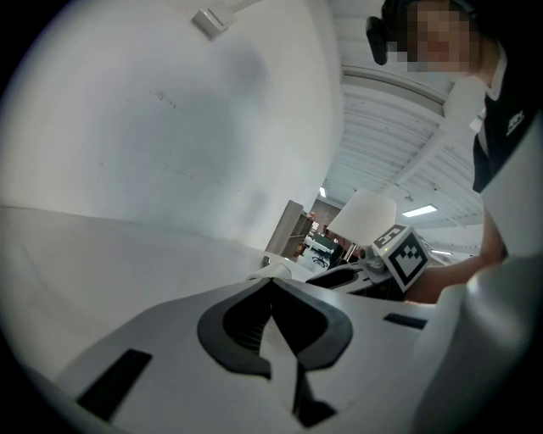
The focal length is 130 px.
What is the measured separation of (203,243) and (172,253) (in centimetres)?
11.8

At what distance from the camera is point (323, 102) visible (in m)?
0.795

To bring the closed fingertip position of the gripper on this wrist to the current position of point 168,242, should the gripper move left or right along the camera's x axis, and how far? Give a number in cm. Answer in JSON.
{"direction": "left", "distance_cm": 27.3}

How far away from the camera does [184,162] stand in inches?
11.98

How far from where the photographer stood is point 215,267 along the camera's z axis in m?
0.291

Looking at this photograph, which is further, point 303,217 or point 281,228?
point 303,217

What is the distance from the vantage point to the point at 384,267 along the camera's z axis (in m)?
0.137

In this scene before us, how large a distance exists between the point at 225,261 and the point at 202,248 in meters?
0.077

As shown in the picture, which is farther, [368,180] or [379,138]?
[368,180]

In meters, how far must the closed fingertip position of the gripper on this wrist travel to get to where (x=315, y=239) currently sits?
3.689

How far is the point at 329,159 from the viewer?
1.681 meters

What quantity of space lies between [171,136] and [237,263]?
1.284 feet

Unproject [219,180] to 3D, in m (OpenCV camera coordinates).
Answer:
(-0.186, -0.127, 0.432)

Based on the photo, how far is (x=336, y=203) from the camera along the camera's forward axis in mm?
5226

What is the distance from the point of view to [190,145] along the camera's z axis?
29.5cm

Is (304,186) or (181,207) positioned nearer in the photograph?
(181,207)

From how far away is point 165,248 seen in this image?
0.250 m

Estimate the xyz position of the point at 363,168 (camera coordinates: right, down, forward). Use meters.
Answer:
(2.060, -1.077, 2.409)

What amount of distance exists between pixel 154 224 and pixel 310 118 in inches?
40.86

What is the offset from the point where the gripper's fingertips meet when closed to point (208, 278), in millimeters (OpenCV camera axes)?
(-142, 79, 131)

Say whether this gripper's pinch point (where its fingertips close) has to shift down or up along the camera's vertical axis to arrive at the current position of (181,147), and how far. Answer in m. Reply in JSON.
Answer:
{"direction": "up", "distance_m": 0.240}

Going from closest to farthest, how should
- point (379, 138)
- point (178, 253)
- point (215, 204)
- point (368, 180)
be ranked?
point (178, 253), point (215, 204), point (379, 138), point (368, 180)

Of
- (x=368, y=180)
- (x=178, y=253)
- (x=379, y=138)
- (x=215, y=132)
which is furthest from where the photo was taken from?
(x=368, y=180)

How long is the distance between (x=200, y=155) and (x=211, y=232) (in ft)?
0.996

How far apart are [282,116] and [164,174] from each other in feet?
1.860

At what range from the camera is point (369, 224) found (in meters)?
0.297

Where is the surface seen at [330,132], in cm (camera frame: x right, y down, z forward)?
(67.7, -96.1, 124.1)
